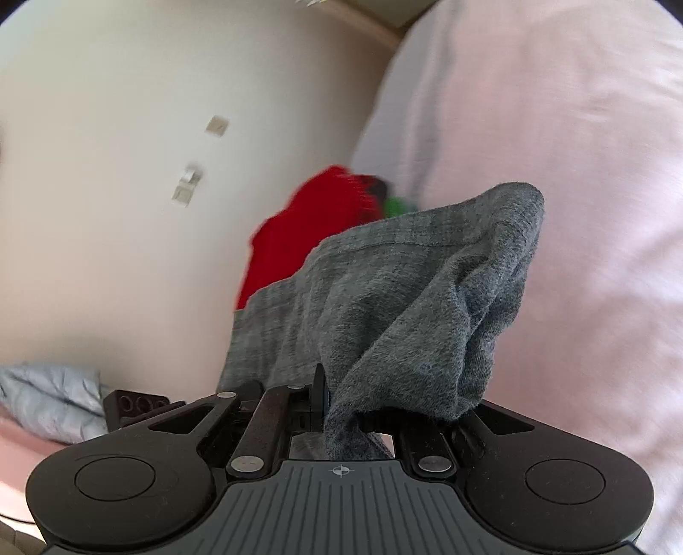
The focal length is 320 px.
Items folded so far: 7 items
Question: Camera distance of the surface at x=566, y=384? [metres]
Answer: 0.25 m

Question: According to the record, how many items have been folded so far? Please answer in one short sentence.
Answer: So far, 7 items have been folded.

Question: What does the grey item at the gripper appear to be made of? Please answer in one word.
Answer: Fabric

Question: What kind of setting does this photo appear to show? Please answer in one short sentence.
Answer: It appears to be an indoor room with a pale wall and a large pink fabric covering.

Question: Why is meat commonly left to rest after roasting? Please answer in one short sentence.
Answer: Resting helps the meat retain its juices when it is carved.

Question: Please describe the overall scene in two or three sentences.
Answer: A dark gripper is in the foreground with a piece of grey cloth bunched up between its jaws. Behind it are a red item and a broad pale pink covering, with a plain light-coloured wall to the left. A shiny, pale, puffy item is also visible at the left edge.

